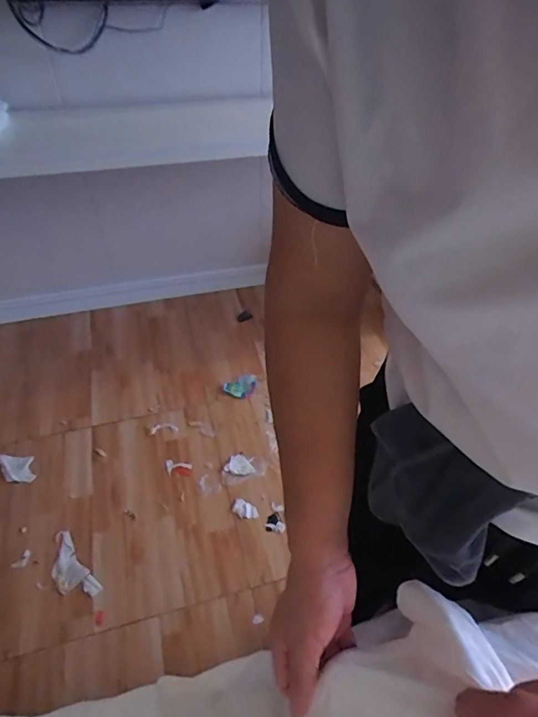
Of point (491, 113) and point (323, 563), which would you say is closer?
point (491, 113)

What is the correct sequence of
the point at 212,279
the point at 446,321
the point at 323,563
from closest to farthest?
the point at 446,321, the point at 323,563, the point at 212,279

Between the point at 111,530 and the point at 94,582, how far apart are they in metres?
0.135

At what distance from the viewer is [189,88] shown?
4.233ft

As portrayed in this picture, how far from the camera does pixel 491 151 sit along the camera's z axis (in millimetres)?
166

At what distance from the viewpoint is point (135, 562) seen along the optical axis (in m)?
1.127

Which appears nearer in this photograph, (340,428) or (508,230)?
(508,230)

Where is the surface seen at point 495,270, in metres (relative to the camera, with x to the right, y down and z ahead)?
(0.095, -0.037, 0.187)

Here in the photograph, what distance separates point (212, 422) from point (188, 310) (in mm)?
540

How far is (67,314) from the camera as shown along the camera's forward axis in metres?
1.753

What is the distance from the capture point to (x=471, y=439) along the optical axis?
299mm

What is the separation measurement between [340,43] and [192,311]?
5.299 feet

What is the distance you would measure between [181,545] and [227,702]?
788mm

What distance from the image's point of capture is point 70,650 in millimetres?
990

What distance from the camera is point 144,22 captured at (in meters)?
1.184

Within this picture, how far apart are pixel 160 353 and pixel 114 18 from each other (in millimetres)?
966

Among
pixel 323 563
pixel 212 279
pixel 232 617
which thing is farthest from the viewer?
pixel 212 279

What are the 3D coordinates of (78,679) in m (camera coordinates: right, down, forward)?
(-0.403, 0.679, 0.939)

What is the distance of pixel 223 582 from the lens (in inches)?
43.60

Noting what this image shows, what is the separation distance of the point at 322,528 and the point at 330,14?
0.341 meters

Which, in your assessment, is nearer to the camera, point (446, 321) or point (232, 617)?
point (446, 321)

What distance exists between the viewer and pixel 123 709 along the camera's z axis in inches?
20.40

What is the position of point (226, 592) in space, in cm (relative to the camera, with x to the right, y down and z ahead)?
(-10.6, 57.6, 109.3)
